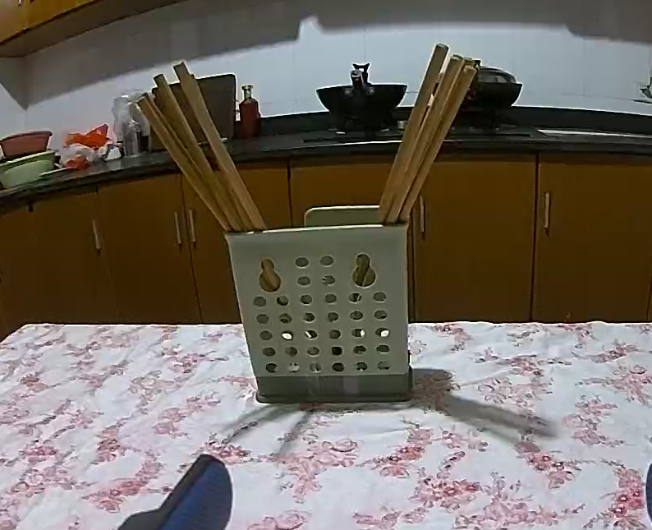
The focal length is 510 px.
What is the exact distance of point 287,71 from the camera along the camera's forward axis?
80.33 inches

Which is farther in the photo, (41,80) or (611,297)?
(41,80)

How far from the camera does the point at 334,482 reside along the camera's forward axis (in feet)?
0.998

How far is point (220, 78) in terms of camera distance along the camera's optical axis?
208.4 cm

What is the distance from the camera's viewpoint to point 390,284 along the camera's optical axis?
0.362m

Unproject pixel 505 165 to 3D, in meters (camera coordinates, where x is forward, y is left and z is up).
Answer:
(1.422, -0.523, 0.306)

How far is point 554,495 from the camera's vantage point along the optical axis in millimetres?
260

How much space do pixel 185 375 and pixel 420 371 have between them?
0.733ft

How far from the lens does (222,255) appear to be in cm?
170.1

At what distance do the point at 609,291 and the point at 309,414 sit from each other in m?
1.413

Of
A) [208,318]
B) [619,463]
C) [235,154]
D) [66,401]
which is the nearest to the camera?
[619,463]

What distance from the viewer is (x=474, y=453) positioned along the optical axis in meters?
0.315

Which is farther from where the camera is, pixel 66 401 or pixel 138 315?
pixel 138 315

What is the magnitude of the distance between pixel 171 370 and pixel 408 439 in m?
0.256

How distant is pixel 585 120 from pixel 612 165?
0.582 meters

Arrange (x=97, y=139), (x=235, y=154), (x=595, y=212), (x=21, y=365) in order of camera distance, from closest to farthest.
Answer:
(x=21, y=365)
(x=595, y=212)
(x=235, y=154)
(x=97, y=139)

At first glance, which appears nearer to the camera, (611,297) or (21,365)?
(21,365)

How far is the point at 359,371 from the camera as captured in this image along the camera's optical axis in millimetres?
391

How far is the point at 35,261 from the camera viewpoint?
1.865m

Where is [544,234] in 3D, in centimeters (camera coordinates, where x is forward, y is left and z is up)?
(145.2, -66.4, 10.4)

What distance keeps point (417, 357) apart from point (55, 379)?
386 millimetres

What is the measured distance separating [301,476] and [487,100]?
1532 mm

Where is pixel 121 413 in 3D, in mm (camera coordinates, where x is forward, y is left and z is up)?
(410, 187, -123)
